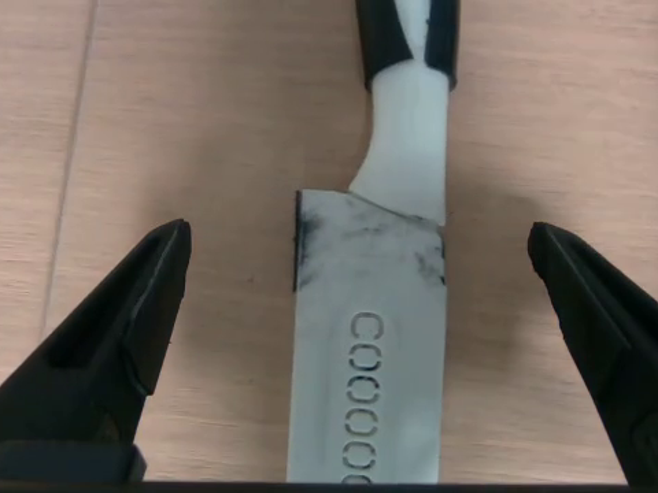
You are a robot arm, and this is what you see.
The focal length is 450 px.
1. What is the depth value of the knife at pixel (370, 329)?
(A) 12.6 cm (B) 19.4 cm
A
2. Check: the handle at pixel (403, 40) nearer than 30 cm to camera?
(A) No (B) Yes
B
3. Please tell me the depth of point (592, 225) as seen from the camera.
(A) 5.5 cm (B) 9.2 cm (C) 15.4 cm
C
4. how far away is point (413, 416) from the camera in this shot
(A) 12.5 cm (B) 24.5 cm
A
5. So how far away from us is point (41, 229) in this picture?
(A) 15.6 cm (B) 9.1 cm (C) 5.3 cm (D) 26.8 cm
A
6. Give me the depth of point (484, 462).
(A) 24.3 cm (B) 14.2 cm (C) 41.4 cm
B
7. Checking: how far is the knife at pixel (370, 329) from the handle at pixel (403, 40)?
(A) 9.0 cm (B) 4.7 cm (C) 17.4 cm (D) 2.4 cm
A
